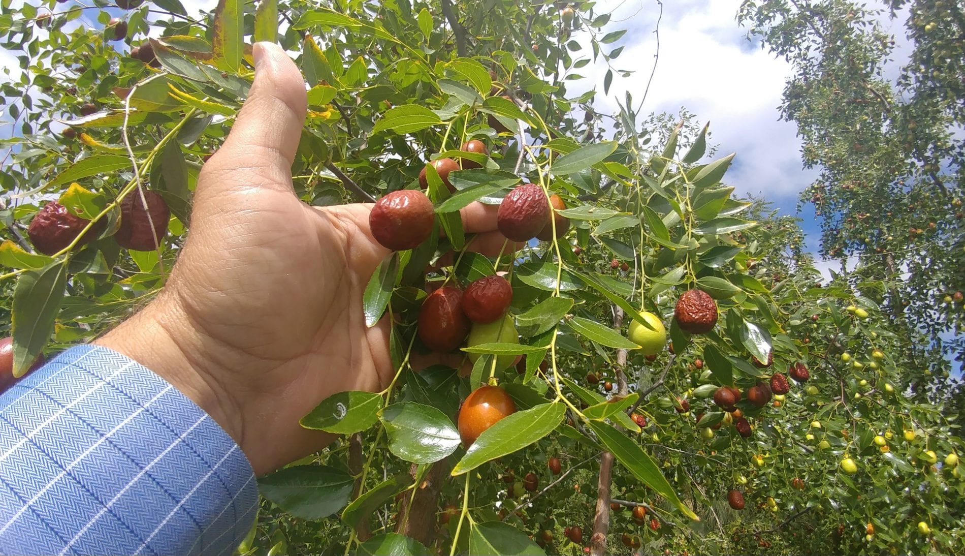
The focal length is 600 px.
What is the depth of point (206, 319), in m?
0.249
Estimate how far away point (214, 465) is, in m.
0.233
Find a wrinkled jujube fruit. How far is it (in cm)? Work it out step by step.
Position in the image: (59, 229)
Edge pixels: (27, 229), (103, 228)
Span in pixels = √((103 − 27)² + (229 − 228)²) = 76 px
Physical span ≈ 3.1 cm
Depth = focal length × physical span ÷ span in pixels = 600 × 3.1 ÷ 76 = 24.5 cm
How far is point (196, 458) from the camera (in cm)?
22.8
